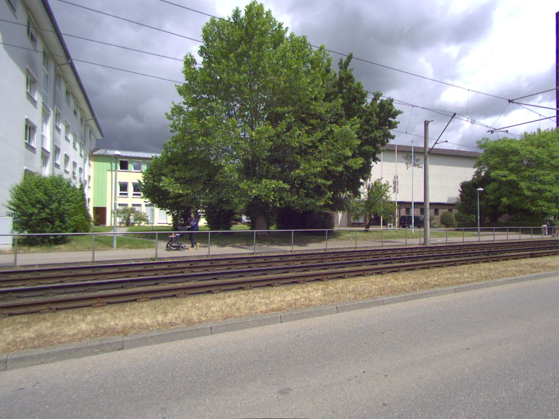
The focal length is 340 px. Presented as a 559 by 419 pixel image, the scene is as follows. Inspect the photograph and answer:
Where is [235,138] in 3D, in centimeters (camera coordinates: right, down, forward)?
(-206, -318, 1612)

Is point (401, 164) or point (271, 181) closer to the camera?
point (271, 181)

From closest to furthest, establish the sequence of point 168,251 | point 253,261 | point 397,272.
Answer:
point 397,272
point 253,261
point 168,251

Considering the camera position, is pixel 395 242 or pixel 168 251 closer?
pixel 168 251

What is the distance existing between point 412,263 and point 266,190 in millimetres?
8123

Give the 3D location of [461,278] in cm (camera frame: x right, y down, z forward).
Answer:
(412, 151, 787)

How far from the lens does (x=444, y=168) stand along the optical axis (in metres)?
70.3

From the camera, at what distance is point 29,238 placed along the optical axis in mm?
13941

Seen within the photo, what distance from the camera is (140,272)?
9440 millimetres

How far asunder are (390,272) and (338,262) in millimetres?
2311

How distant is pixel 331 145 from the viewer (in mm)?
18087

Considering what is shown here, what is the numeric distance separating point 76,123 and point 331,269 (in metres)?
34.4

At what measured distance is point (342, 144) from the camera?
17.6 meters

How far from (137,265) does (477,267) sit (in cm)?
1025

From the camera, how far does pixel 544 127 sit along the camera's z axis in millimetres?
42476

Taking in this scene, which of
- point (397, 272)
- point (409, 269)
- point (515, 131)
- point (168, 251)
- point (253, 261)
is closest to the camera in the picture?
point (397, 272)

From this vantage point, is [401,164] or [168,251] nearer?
[168,251]

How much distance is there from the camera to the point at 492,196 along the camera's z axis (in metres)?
39.6

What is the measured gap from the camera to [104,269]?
29.4 feet

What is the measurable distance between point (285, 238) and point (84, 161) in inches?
1217

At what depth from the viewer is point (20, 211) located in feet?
44.5

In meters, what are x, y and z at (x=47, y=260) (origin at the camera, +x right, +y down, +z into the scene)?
(-7.46, 1.57, 10.91)

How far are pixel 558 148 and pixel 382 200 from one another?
20425 mm
